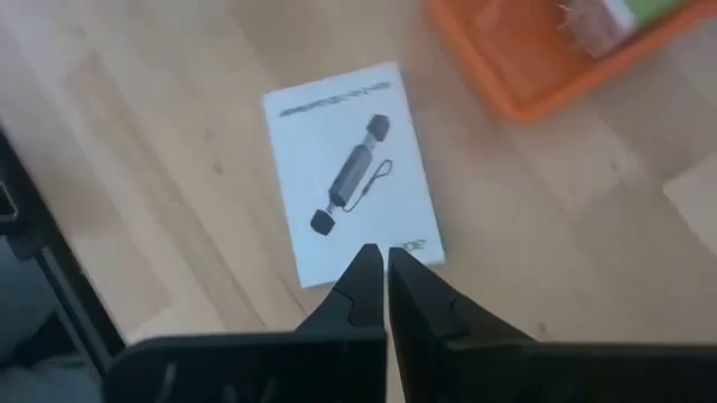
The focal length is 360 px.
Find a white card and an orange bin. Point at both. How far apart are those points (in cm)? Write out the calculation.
White card: at (337, 155), depth: about 20.8 cm
Orange bin: at (506, 40), depth: about 20.8 cm
Offset across the image: about 11.7 cm
Depth offset = 20.8 - 20.8 = 0.0 cm
Distance = sqrt(offset across the image^2 + depth offset^2) = sqrt(11.7^2 + 0.0^2) = 11.7 cm
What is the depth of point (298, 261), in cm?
21.2
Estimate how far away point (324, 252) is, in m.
0.21
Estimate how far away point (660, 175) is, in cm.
19.5
